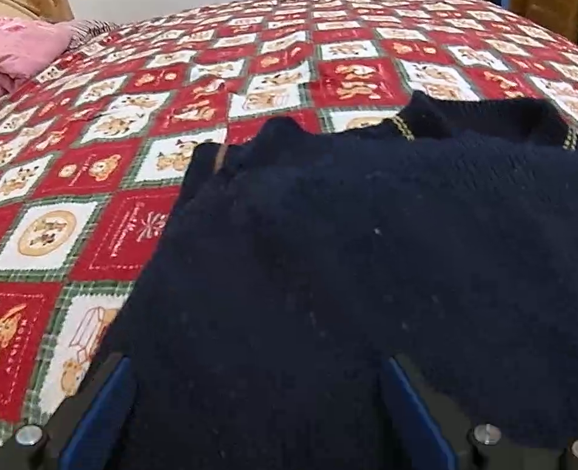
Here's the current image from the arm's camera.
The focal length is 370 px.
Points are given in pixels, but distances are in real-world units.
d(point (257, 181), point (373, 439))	130mm
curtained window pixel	can't see any curtained window
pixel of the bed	(36, 234)
